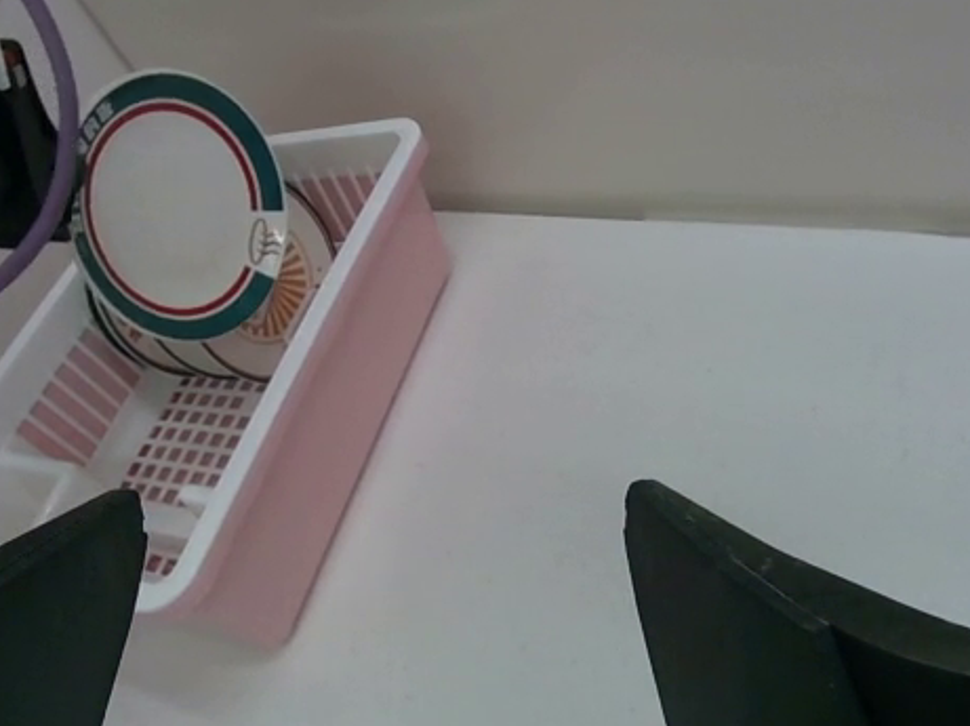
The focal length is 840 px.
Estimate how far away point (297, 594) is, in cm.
59.0
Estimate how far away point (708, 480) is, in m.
0.542
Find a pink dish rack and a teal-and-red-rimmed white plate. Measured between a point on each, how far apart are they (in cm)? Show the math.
Pink dish rack: pixel (243, 472), depth ≈ 49.9 cm
Teal-and-red-rimmed white plate: pixel (182, 198), depth ≈ 56.8 cm
Gap in the image plane ≈ 18.9 cm
Depth gap = 56.8 - 49.9 = 6.9 cm
Distance = √(gap in the image plane² + depth gap²) = √(18.9² + 6.9²) = 20.1 cm
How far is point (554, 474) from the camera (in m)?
0.590
